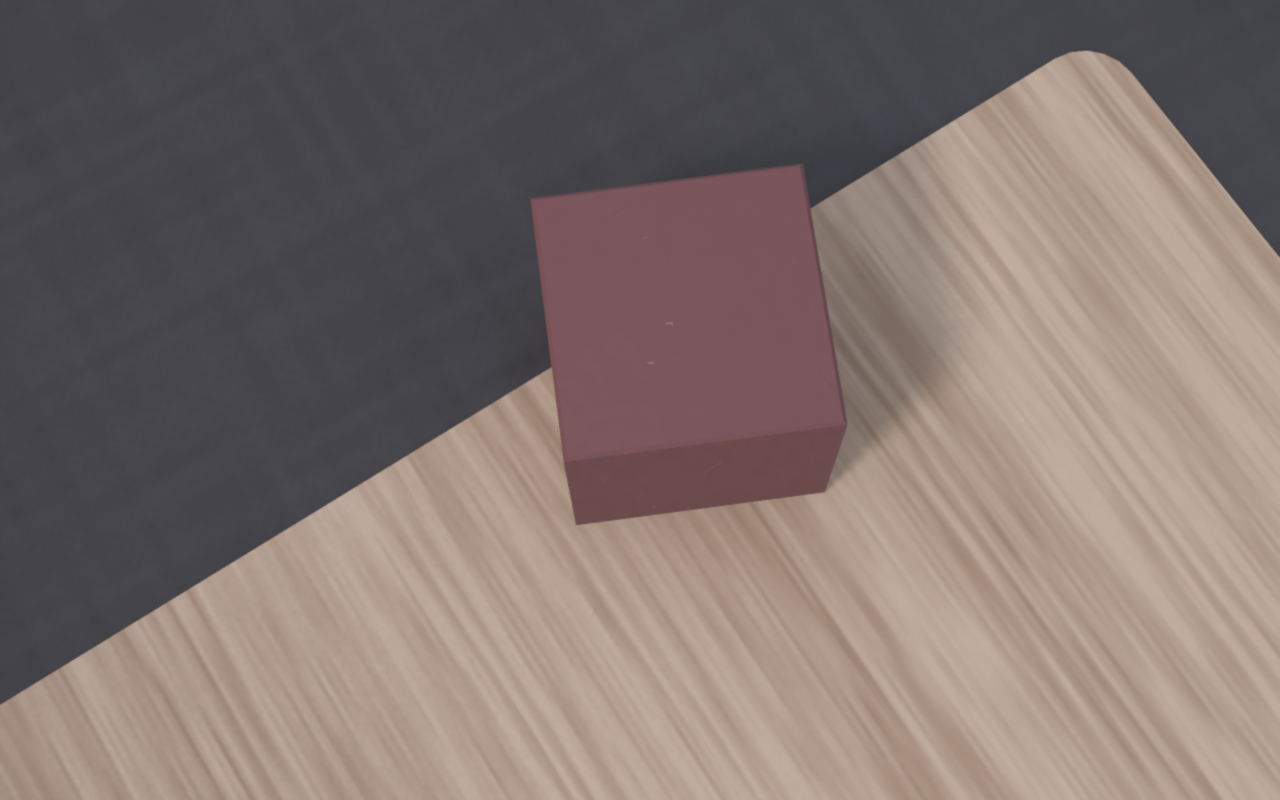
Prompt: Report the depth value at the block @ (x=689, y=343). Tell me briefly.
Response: Seen from the camera, the block @ (x=689, y=343) lies at a depth of 10.7 inches.

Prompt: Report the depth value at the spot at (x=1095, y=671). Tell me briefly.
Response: Seen from the camera, the spot at (x=1095, y=671) lies at a depth of 11.7 inches.

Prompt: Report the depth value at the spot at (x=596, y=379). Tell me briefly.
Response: Seen from the camera, the spot at (x=596, y=379) lies at a depth of 10.6 inches.

